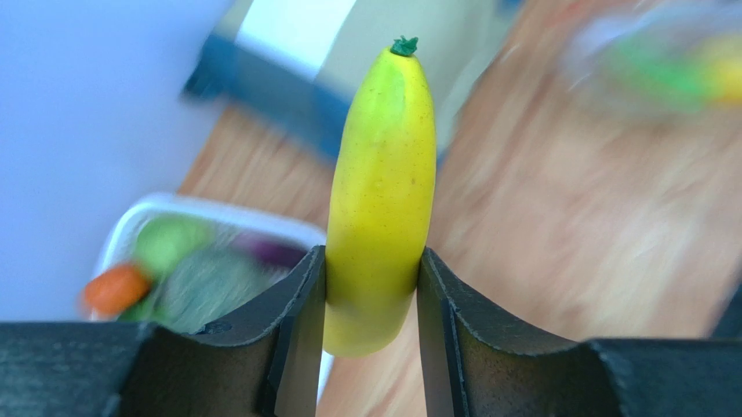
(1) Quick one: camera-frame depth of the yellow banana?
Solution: 111 mm
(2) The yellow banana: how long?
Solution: 118 mm
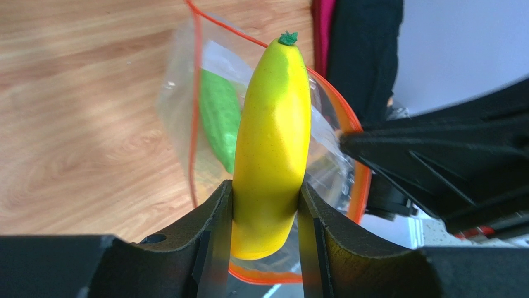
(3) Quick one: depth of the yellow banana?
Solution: 114 mm
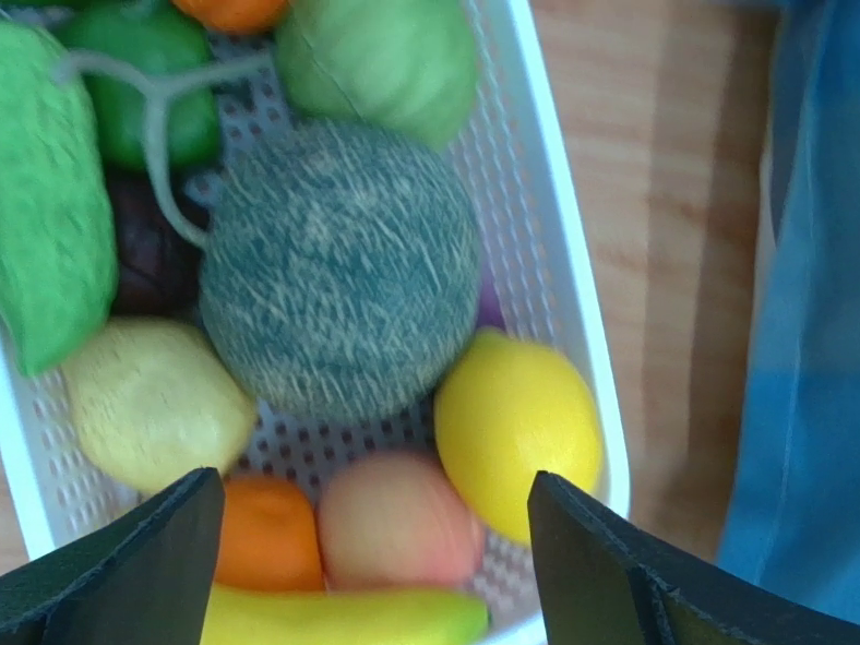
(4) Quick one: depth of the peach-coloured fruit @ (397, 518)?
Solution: 290 mm
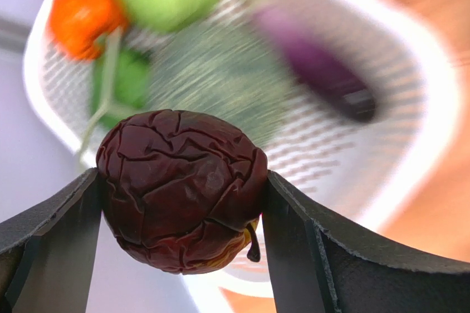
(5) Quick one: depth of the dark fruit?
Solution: 117 mm
